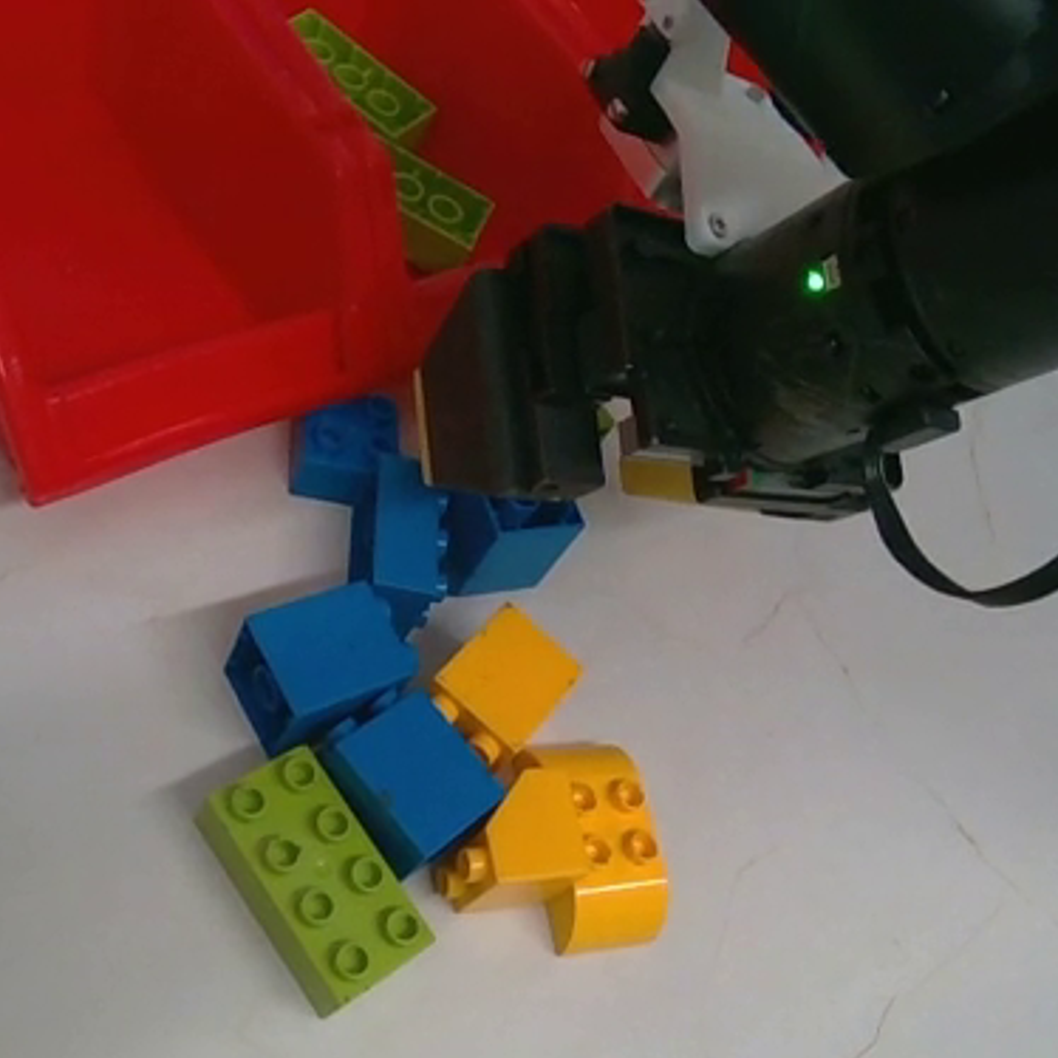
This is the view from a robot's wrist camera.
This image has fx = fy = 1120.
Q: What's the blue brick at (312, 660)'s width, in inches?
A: 1.4 in
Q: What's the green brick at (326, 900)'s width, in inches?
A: 1.4 in
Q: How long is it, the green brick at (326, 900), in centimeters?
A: 6.1 cm
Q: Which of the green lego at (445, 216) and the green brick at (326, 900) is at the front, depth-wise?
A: the green brick
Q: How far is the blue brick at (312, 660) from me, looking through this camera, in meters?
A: 0.298 m
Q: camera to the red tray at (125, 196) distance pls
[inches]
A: 15.0 in
